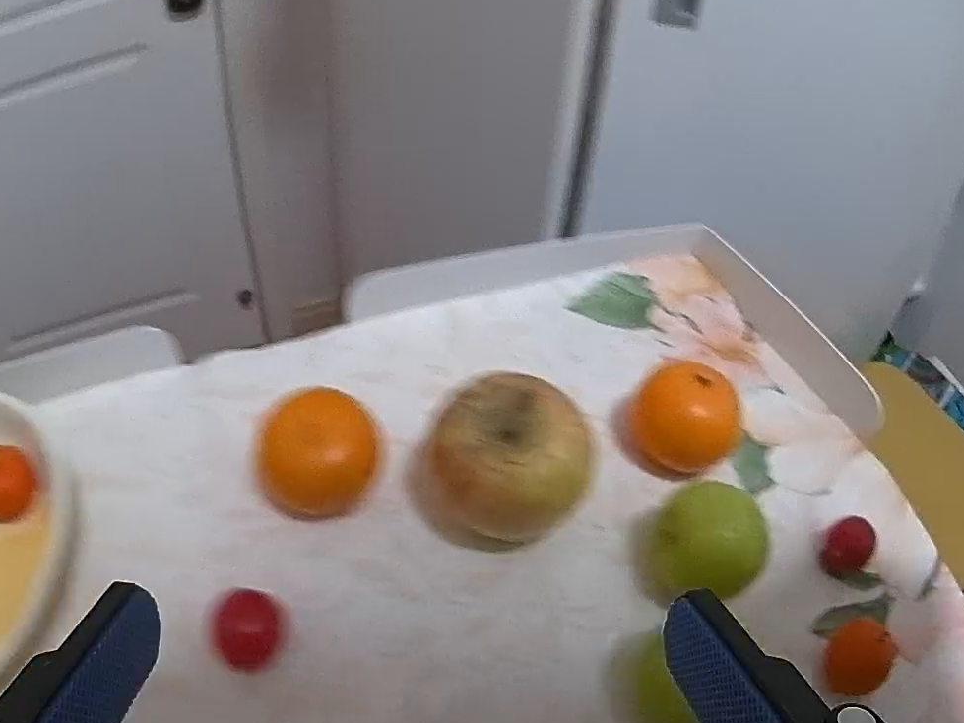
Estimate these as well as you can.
If the small orange located at 317,457 and the green apple located at 711,532 swapped places, which one would move rightward in the picture, the small orange located at 317,457 or the green apple located at 711,532? the small orange
Would pushing the small orange located at 317,457 to the right, as seen from the camera, move it toward the green apple located at 711,532? yes
